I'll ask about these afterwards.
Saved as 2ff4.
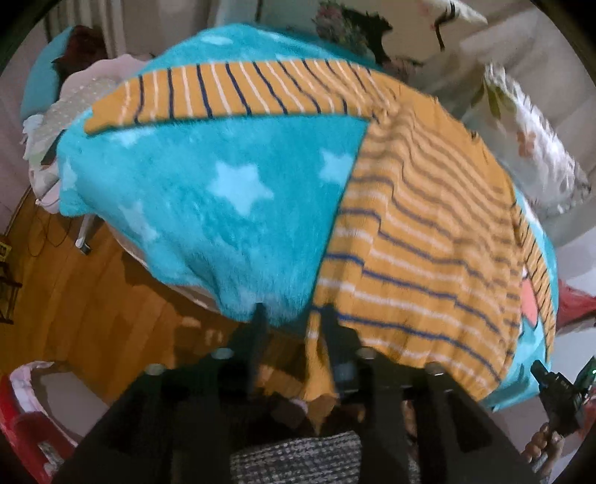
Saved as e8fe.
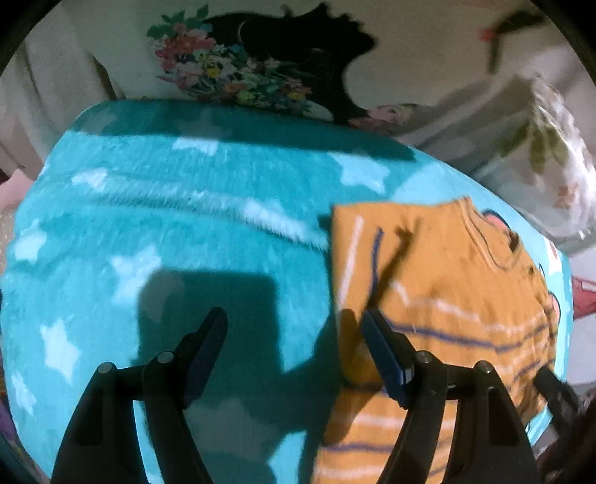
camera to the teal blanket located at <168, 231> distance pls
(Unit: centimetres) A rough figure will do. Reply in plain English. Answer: From the lens, the teal blanket located at <168, 231> is about 14 cm away.
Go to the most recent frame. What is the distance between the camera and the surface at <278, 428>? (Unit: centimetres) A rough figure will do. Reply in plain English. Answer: The distance from the camera to the surface at <278, 428> is 11 cm.
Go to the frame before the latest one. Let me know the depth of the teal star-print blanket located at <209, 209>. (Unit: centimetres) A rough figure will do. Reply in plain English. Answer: Looking through the camera, the teal star-print blanket located at <209, 209> is about 18 cm away.
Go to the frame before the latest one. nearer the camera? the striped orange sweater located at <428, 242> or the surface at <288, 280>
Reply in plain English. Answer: Depth-wise, of the striped orange sweater located at <428, 242> and the surface at <288, 280>, the nearer is the surface at <288, 280>.
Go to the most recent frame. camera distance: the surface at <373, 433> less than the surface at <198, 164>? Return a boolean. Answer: true
